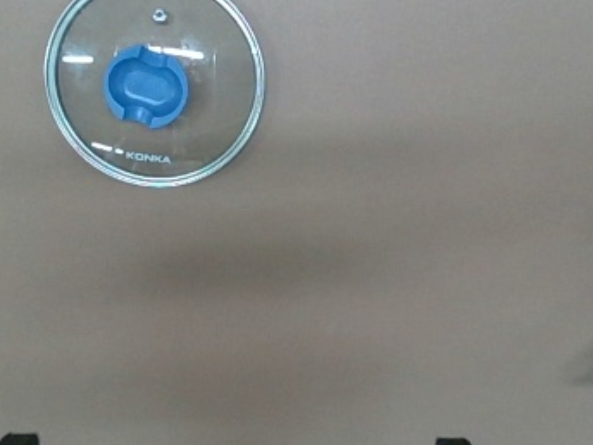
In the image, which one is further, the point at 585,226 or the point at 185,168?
the point at 585,226

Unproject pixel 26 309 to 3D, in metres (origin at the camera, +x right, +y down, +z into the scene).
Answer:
(-0.235, 0.075, 0.579)

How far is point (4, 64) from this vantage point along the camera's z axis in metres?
0.511

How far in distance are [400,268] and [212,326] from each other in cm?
17.4

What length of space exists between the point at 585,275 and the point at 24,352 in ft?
1.654

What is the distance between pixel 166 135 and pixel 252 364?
22.2 cm

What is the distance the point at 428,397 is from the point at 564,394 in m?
0.131

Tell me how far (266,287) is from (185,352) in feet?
0.316

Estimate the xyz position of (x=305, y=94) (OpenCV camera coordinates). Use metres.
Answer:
(0.007, -0.104, 0.535)

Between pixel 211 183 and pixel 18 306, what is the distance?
7.96 inches

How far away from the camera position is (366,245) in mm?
580

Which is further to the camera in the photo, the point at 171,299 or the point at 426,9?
the point at 171,299

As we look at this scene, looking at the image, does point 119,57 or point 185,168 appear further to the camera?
point 185,168

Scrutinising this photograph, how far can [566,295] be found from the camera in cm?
60.8

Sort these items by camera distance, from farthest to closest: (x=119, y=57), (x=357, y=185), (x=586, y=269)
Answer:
1. (x=586, y=269)
2. (x=357, y=185)
3. (x=119, y=57)

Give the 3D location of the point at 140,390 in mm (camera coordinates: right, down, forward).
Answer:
(-143, 153, 612)

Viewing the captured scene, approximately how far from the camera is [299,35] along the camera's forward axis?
1.705ft

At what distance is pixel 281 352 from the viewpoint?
608 millimetres

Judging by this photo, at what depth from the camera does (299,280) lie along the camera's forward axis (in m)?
0.587

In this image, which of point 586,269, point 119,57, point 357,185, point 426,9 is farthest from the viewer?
point 586,269

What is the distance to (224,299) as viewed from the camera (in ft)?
1.928

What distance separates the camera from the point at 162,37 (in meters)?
0.512

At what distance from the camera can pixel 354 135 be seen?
54.9cm
